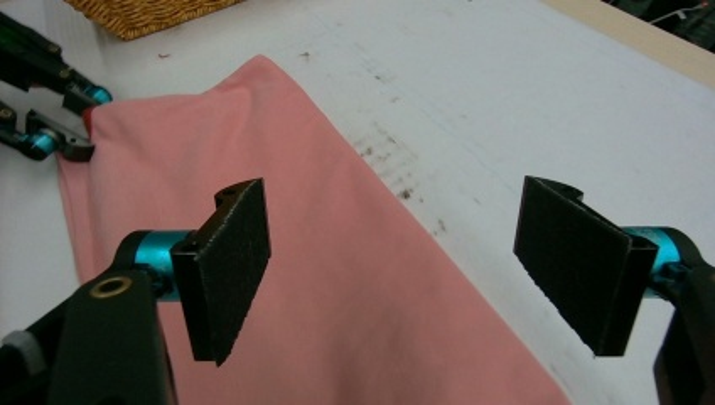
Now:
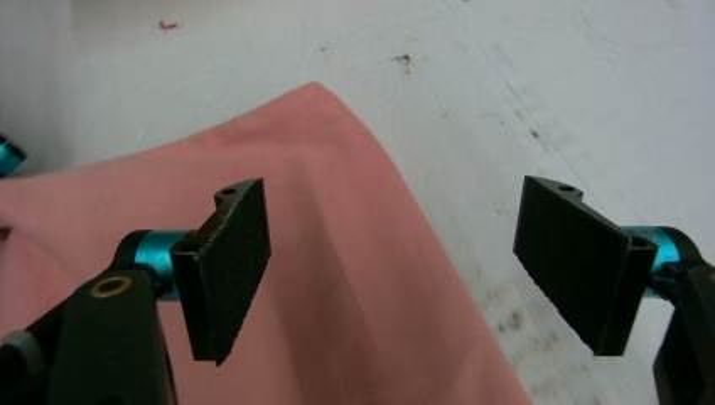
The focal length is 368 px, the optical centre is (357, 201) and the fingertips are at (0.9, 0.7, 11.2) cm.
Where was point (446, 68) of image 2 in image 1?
[329, 56]
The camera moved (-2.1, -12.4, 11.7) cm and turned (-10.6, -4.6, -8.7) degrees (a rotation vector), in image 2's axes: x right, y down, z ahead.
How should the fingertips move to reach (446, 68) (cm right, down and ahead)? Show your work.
Same point in image 1: (329, 56)
Lens distortion: small
Without the rotation = (329, 56) rotated by (10.6, 4.6, 8.7) degrees = (387, -30)
Shift in y = -30 - 68 = -98 px
Pixels from centre = -30 - 201 = -231 px
Depth = (focal length * move down - pixels from centre * move ahead) / shift = (368 * (-12.4) - (-231) * 11.7) / (-98) = (-4563.2 - (-2702.7)) / (-98) = -1860.5 / (-98) = 19.0 cm
Right of the camera = (x - centre x) * depth / focal length = (446 - 357) * 19.0 / 368 = 4.6 cm
Down from the camera = (y - centre y) * depth / focal length = (68 - 201) * 19.0 / 368 = -6.9 cm
Offset = (right, down, depth) - fingertips = (4.6, -6.9, 19.0) - (0.9, 0.7, 11.2) = (3.7, -7.6, 7.8) cm
If I closed now, would that point be between the fingertips? no
